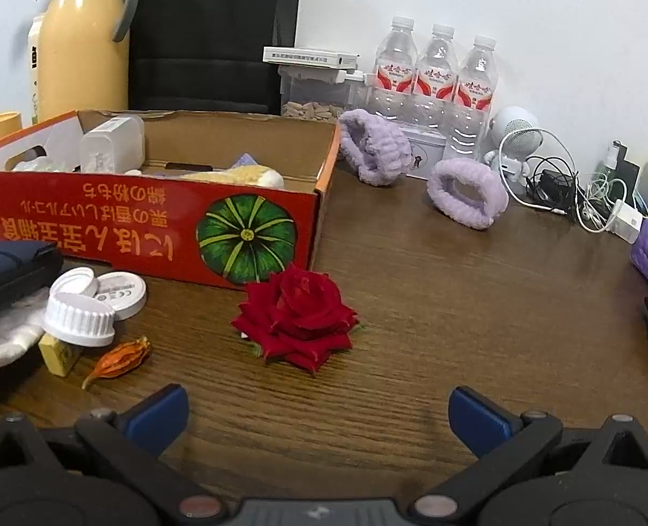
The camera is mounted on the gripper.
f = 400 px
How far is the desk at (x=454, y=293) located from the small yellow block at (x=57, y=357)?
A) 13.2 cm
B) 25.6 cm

B

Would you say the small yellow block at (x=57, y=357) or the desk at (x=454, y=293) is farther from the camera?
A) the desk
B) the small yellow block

A

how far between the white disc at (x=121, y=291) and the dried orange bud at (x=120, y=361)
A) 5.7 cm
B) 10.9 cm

A

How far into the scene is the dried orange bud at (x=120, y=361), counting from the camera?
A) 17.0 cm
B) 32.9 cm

A

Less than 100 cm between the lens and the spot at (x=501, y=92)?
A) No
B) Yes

B

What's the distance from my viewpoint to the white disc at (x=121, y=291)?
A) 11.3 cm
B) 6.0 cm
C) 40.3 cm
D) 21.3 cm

D

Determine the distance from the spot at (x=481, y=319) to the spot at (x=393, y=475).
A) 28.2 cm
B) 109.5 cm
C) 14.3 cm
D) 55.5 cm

C

